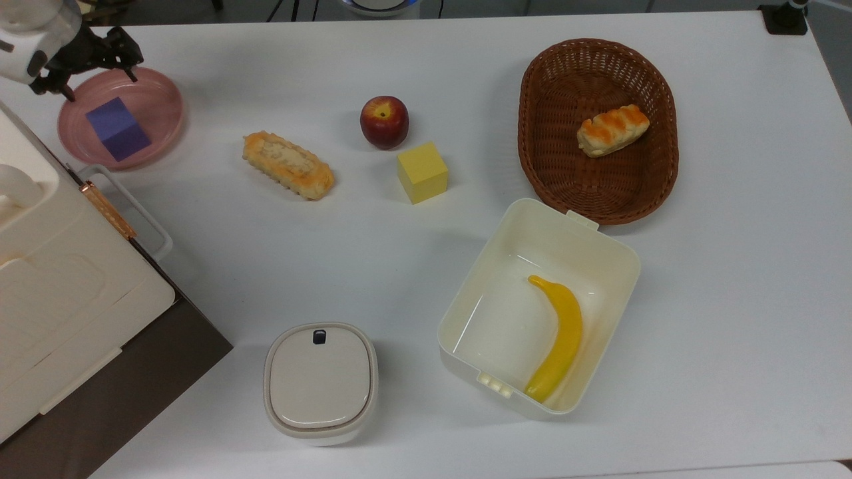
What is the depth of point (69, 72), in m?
0.799
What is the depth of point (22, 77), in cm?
68.3
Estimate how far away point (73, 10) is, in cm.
70.5
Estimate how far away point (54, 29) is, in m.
0.687
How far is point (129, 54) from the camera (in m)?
0.828
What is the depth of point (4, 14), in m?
0.641
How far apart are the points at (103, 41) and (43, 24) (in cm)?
12.8
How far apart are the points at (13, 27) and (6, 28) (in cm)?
1.3
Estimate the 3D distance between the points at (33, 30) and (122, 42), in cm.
13.5
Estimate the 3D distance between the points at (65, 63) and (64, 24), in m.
0.074
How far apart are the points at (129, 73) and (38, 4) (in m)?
0.217
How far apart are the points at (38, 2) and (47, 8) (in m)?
0.013
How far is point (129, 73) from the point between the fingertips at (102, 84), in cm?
5.4
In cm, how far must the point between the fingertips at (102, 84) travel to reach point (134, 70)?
5.8
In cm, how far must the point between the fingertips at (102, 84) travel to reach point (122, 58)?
6.8
